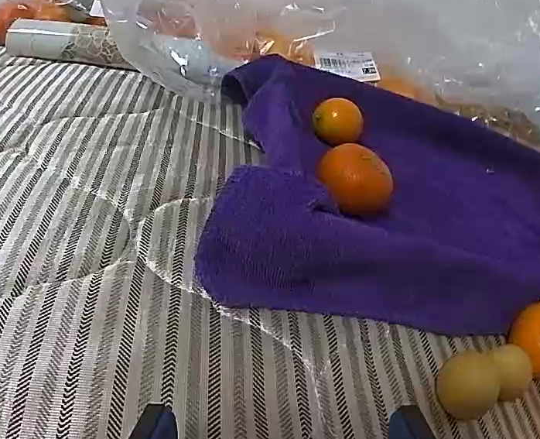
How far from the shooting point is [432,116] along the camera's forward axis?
369mm

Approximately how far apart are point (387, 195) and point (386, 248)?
0.233 ft

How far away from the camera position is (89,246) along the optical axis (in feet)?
0.625

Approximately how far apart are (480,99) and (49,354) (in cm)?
44.6

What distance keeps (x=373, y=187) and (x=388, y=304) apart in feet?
0.229

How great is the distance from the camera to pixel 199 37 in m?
0.340

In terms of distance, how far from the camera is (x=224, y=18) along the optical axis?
354 mm

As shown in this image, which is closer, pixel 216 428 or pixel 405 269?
pixel 216 428

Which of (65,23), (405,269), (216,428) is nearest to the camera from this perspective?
(216,428)

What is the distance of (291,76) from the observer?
319 mm

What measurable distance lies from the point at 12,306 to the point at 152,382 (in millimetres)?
60

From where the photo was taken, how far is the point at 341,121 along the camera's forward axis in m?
0.307

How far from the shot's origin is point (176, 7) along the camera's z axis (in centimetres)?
34.5

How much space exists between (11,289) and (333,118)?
0.726 feet

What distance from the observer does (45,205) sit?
20.3 centimetres

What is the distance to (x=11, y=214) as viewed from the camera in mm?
193

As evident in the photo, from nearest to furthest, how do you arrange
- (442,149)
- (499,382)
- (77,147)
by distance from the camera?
(499,382)
(77,147)
(442,149)

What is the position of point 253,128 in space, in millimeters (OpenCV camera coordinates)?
(-10, -56, 288)

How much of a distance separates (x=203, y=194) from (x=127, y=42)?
0.324 feet

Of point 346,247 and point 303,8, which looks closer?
point 346,247

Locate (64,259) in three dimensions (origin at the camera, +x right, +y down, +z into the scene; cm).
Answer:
(-8.3, 1.4, 18.0)

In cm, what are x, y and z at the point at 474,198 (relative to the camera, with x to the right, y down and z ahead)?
(15.0, -1.9, 32.8)
